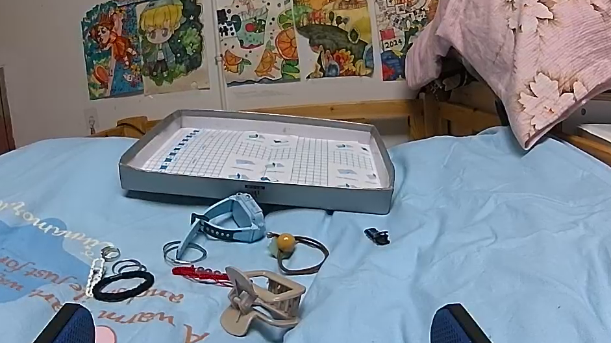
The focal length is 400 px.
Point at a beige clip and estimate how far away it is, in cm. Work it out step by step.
Location: (275, 305)
Opposite edges: (229, 300), (298, 308)
Size in the image = √((298 − 229)² + (308 − 300)²) = 69 px
Real size ≈ 5.2 cm
Distance = focal length × real size ÷ size in the image = 400 × 5.2 ÷ 69 = 30.1 cm
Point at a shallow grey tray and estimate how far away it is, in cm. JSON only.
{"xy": [134, 179], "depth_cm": 49.7}
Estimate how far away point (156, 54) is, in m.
1.38
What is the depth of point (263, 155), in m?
0.61
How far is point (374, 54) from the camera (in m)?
1.27
